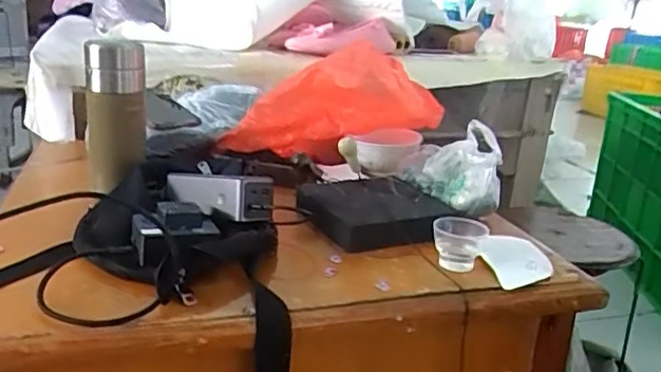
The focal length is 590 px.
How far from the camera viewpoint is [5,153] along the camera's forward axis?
2.220 metres

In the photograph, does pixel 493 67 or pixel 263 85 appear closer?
pixel 263 85

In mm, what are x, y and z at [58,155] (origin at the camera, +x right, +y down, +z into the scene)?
(-442, -49, 963)

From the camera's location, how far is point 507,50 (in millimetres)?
1258

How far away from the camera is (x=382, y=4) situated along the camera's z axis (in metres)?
1.126

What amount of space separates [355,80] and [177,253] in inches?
15.82

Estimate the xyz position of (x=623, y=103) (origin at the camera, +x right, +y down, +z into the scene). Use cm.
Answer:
(101.7, -28.8, 205.9)

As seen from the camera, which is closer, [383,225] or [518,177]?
[383,225]

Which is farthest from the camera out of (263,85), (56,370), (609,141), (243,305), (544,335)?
(609,141)

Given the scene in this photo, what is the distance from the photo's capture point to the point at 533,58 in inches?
49.69

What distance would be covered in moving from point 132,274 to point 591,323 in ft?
4.516

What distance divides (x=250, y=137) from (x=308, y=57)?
9.38 inches

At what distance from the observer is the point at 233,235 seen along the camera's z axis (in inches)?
22.73

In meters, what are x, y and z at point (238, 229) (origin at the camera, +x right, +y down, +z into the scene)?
(-0.093, 0.044, 0.596)

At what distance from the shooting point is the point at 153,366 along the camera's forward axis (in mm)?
493

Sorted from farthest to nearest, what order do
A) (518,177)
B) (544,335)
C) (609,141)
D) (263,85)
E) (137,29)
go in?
(609,141) > (518,177) > (137,29) > (263,85) > (544,335)

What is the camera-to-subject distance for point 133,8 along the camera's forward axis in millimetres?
1363

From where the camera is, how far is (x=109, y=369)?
48.1 cm

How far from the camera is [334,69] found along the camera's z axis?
849 mm

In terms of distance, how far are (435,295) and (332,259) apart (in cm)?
11.7

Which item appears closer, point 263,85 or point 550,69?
point 263,85

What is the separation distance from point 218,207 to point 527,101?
2.888 feet

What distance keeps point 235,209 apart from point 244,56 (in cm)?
51.7
